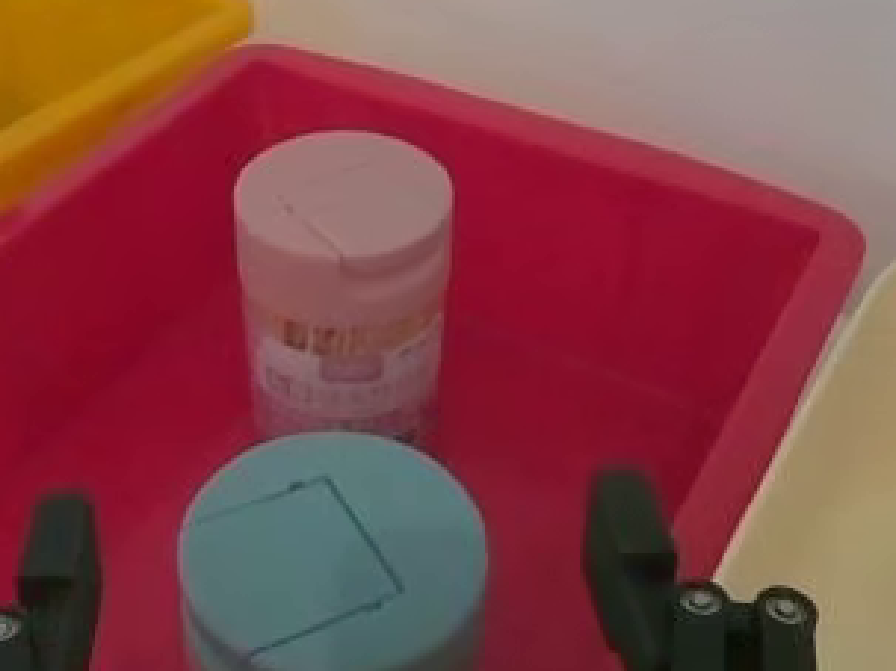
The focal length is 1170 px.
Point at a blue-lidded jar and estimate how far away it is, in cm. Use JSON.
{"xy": [332, 580], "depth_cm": 17.5}
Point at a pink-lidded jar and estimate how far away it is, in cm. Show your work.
Location: (347, 285)
Edge pixels: (242, 280), (449, 285)
Size in the image = √((449 - 242)² + (285 - 280)²) = 207 px
Actual size ≈ 4.5 cm
Distance = focal length · actual size / size in the image = 1170 · 4.5 / 207 = 25.4 cm
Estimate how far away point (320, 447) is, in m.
0.195
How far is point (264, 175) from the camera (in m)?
0.261
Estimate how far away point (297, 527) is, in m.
0.182
